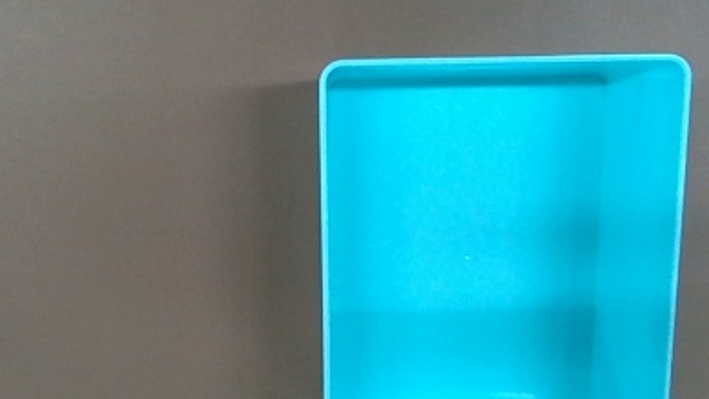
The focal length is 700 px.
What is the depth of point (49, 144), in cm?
55.6
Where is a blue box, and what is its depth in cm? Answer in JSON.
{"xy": [501, 193], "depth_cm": 56.2}
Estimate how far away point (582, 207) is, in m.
0.563
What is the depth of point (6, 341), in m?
0.580
